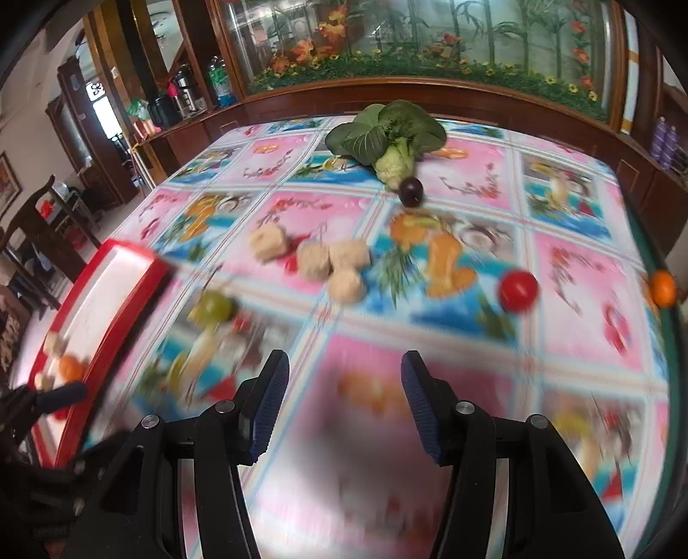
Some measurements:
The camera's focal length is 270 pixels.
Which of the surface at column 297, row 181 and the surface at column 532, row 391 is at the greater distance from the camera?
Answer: The surface at column 297, row 181.
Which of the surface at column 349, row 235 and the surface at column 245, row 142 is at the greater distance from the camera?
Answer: The surface at column 245, row 142.
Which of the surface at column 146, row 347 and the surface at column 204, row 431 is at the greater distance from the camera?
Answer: The surface at column 146, row 347.
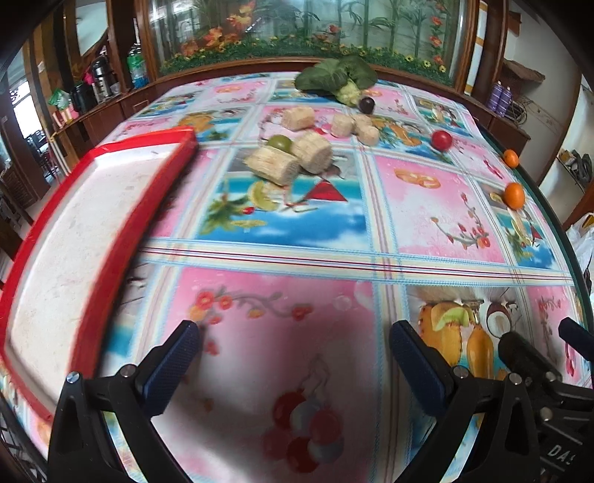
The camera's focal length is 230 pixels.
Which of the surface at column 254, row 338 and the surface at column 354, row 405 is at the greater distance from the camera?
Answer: The surface at column 254, row 338.
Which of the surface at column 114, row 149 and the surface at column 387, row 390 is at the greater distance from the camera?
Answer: The surface at column 114, row 149.
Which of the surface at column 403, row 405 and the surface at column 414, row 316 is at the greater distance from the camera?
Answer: The surface at column 414, row 316.
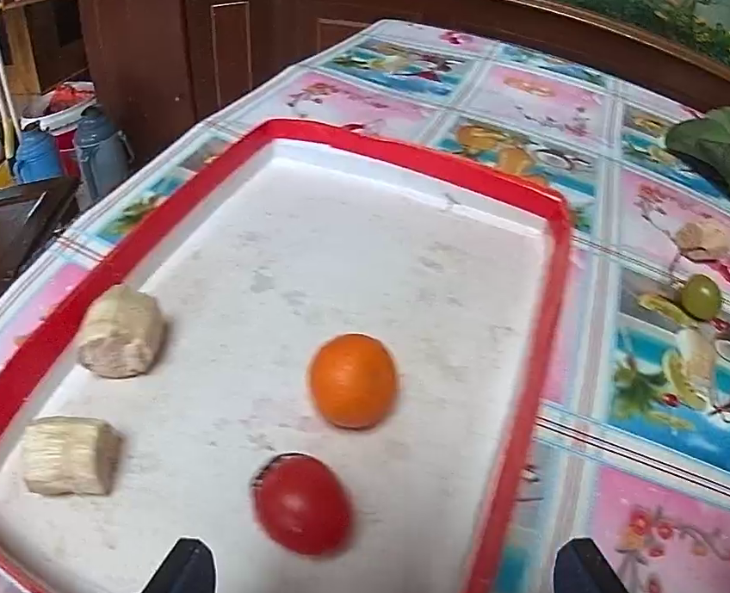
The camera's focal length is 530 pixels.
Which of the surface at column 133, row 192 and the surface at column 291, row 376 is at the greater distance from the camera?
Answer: The surface at column 133, row 192.
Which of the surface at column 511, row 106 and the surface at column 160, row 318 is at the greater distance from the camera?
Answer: The surface at column 511, row 106.
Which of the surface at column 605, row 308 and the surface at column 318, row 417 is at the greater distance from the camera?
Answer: The surface at column 605, row 308.
